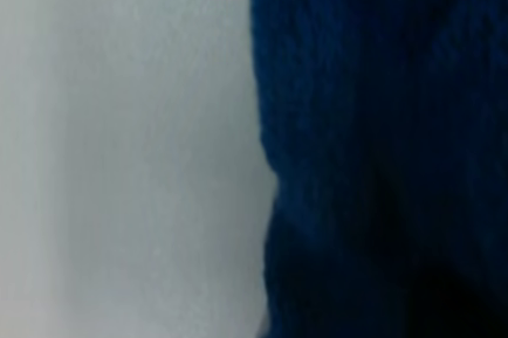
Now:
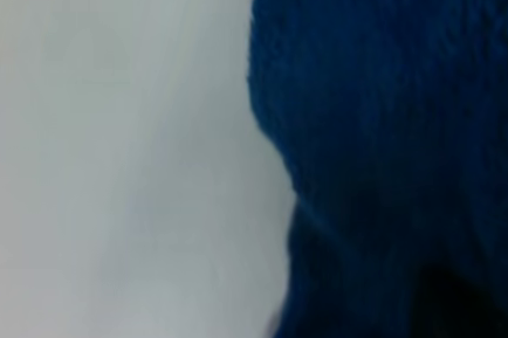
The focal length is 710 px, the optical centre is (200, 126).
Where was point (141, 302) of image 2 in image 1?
out of view
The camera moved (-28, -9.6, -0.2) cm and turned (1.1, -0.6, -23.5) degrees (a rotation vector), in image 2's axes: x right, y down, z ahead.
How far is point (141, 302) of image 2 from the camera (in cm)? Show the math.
Match in image 1: out of view, so can't triangulate
Depth: about 14.9 cm
